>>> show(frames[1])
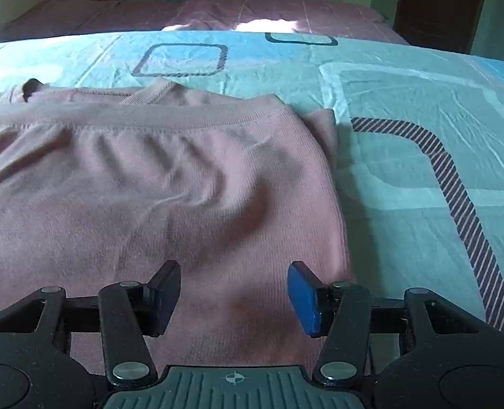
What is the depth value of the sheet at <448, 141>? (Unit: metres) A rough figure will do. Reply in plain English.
The photo places the sheet at <448, 141> at a depth of 0.29 m.

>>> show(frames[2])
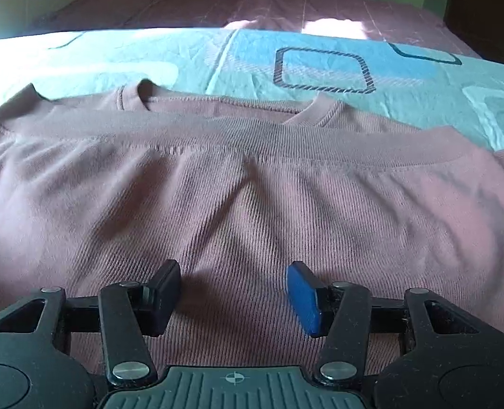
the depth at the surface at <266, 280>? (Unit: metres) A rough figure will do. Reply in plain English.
The distance between the lens and the surface at <266, 280> is 0.17 m.

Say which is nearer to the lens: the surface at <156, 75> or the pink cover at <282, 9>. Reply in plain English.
Of the surface at <156, 75> and the pink cover at <282, 9>, the shallower in depth is the surface at <156, 75>.

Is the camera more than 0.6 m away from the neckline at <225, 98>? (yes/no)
No.

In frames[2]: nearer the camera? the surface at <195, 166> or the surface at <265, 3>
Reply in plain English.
From the camera's viewpoint, the closer of the surface at <195, 166> and the surface at <265, 3> is the surface at <195, 166>.

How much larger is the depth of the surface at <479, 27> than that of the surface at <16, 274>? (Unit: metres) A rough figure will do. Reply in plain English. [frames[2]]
The depth of the surface at <479, 27> exceeds that of the surface at <16, 274> by 2.13 m.

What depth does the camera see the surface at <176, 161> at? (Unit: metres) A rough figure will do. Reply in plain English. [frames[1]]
The range from the camera to the surface at <176, 161> is 0.25 m.

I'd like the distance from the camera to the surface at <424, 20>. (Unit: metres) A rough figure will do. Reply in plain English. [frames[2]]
Along the camera's viewing axis, the surface at <424, 20> is 1.28 m out.

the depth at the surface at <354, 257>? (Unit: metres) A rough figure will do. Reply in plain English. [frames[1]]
The surface at <354, 257> is at a depth of 0.20 m.

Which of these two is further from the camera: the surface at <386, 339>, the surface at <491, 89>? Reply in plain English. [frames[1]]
For the surface at <386, 339> versus the surface at <491, 89>, the deeper object is the surface at <491, 89>.

